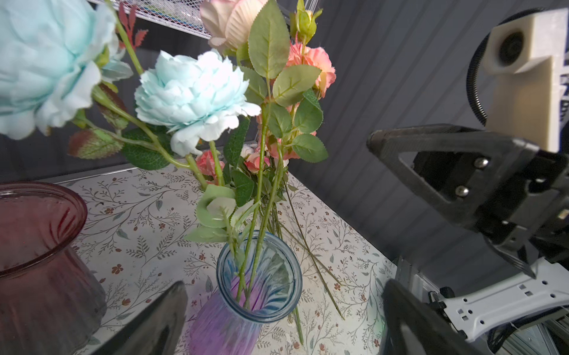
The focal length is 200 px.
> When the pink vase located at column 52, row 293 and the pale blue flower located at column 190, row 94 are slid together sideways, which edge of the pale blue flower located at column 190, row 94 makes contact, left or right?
left
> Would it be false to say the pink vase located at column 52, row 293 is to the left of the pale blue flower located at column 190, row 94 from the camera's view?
no
